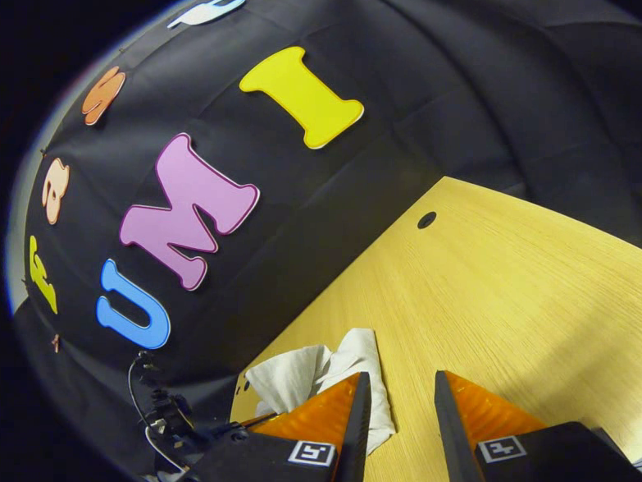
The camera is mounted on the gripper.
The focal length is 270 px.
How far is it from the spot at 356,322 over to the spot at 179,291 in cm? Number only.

52.2

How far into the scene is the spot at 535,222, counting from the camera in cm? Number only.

28.2

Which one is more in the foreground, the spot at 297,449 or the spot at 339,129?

spot at 297,449

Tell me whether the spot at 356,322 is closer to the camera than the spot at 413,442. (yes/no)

No

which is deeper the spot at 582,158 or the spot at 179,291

spot at 179,291

